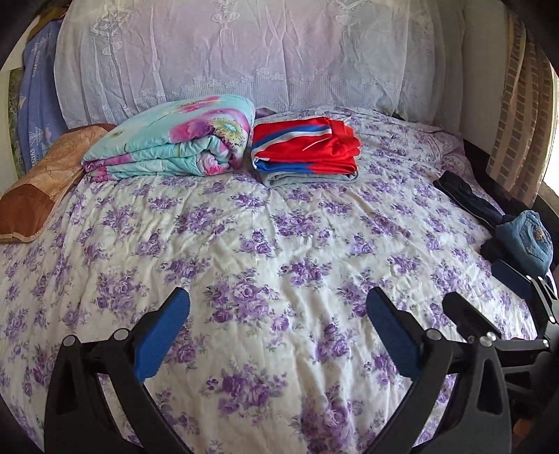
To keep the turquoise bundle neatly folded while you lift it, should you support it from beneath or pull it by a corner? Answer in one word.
Beneath

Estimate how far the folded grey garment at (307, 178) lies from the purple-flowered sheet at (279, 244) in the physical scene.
approx. 8.2 inches

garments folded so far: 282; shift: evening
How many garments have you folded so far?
I have folded 282 garments so far.

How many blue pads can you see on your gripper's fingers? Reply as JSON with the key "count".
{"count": 2}

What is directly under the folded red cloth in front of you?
A folded grey cloth

